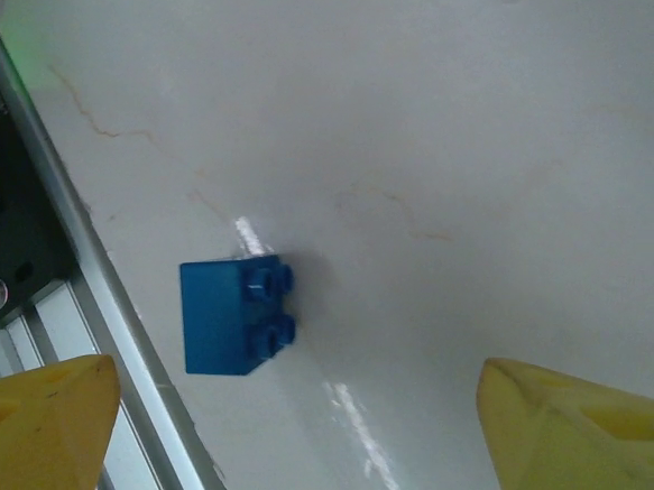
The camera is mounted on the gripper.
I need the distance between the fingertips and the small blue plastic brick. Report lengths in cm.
3.0 centimeters.
